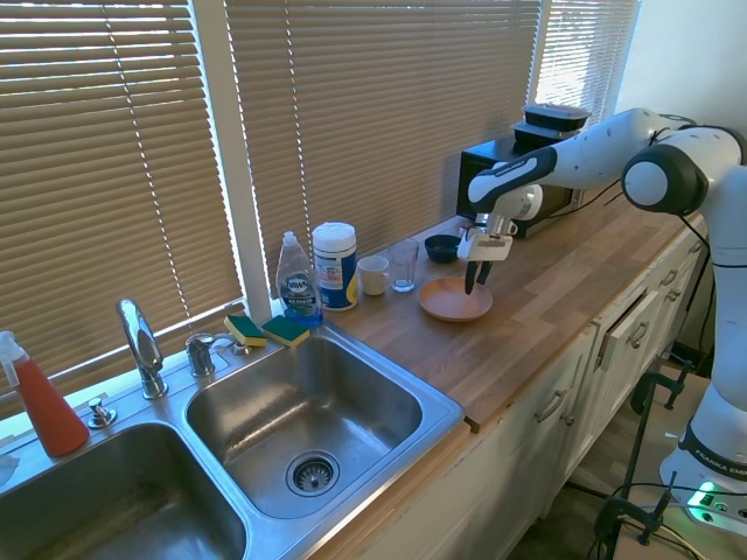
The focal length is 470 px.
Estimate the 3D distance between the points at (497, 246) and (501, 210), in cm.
19.1
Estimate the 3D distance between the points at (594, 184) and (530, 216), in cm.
21.3
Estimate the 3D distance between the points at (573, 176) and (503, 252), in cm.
40.2
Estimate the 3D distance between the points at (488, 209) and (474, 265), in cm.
19.4
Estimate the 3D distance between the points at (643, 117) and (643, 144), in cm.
4.4
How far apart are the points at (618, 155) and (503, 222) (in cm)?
38.3
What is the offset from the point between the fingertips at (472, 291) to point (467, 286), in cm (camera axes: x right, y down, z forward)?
-1.9, -1.3, -3.0
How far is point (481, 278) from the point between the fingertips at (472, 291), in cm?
4.4
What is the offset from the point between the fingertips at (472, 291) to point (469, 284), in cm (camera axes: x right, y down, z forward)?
-1.4, -1.9, -3.7
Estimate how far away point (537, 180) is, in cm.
93.3
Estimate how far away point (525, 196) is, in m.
1.06
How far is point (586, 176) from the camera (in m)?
0.88
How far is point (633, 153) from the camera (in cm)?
79.2
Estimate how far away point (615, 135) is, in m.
0.80
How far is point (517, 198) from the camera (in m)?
1.06
